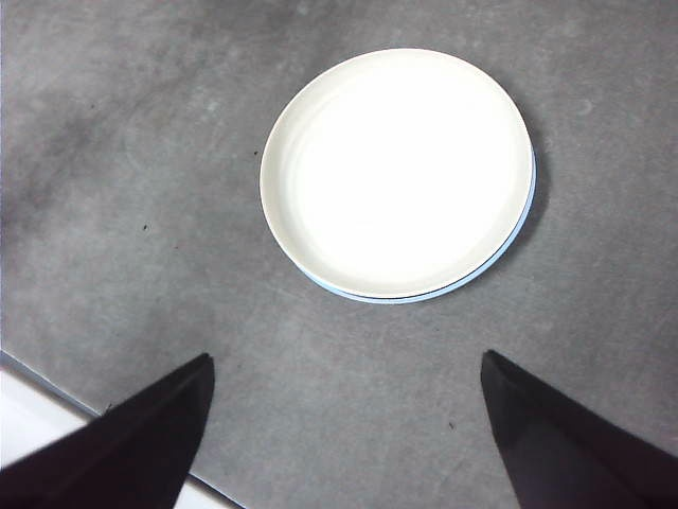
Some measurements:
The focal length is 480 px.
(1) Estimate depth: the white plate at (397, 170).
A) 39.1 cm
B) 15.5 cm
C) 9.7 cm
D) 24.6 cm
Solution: A
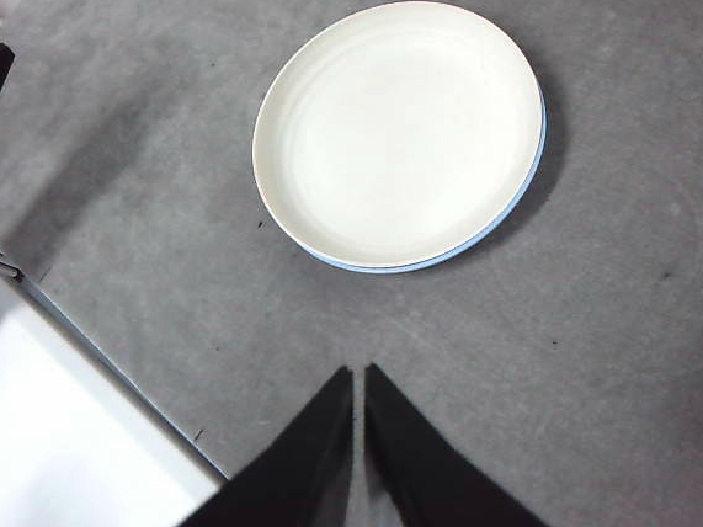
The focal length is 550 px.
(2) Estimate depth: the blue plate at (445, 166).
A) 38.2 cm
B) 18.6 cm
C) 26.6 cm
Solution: A
